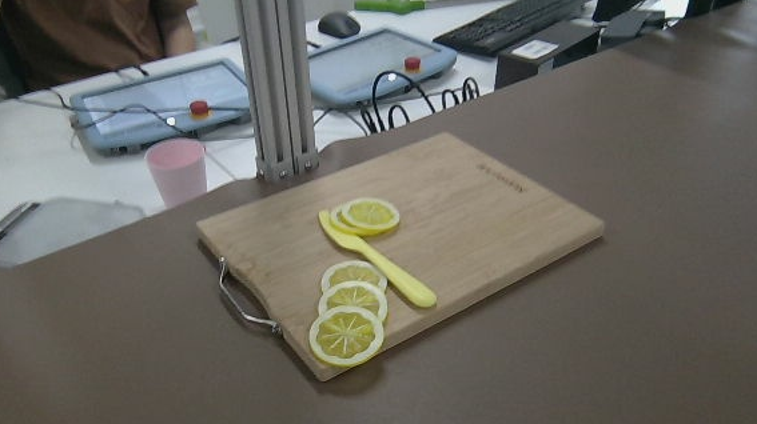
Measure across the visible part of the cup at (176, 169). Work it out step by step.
Real span ≈ 6.5 cm
Endpoints: (154, 179), (203, 159)
Span in pixels = √((203 - 154)² + (179 - 159)²) = 53 px
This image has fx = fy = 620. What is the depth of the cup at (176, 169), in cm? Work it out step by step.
Depth = focal length × real span / span in pixels = 620 × 6.5 / 53 = 76.0 cm
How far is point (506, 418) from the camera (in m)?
0.454
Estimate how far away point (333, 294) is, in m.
0.520
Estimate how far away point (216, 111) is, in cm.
100.4
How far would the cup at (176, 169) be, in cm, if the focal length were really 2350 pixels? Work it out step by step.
Depth = focal length × real span / span in pixels = 2350 × 6.5 / 53 = 288.2 cm
